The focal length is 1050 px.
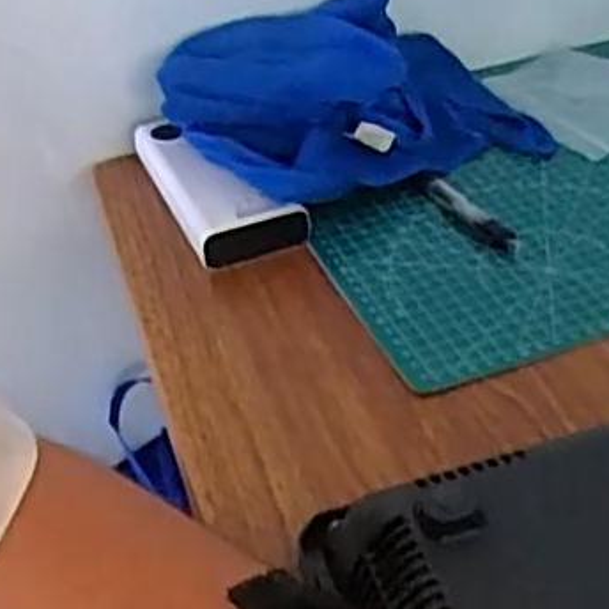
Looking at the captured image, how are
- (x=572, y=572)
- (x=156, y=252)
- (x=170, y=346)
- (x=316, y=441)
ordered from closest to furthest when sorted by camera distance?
(x=572, y=572), (x=316, y=441), (x=170, y=346), (x=156, y=252)

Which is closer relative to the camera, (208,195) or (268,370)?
(268,370)

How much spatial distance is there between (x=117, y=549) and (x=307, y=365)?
21.3 centimetres

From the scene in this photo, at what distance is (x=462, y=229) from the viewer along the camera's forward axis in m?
0.612

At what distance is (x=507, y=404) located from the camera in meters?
0.507

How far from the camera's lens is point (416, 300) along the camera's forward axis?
0.574 meters

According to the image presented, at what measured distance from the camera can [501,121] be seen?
0.699 m

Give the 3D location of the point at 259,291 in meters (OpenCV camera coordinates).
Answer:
(-0.025, -0.008, 0.598)

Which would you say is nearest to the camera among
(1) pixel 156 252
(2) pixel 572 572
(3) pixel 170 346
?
(2) pixel 572 572

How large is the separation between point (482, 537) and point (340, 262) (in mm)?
254

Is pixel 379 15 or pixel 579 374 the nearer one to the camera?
pixel 579 374

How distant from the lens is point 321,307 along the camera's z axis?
1.902 feet

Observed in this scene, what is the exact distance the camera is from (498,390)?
514mm

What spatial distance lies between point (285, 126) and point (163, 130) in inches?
3.51

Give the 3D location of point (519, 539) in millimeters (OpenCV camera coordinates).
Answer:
(77, 83, 378)

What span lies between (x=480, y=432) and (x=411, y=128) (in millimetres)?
235

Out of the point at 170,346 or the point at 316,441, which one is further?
the point at 170,346

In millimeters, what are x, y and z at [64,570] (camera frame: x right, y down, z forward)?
(-76, 85, 343)

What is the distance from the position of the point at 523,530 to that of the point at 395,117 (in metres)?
0.349

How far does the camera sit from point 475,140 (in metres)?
0.681

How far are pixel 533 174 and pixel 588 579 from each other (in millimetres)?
352

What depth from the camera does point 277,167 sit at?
619 millimetres

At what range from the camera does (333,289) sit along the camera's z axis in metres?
0.589
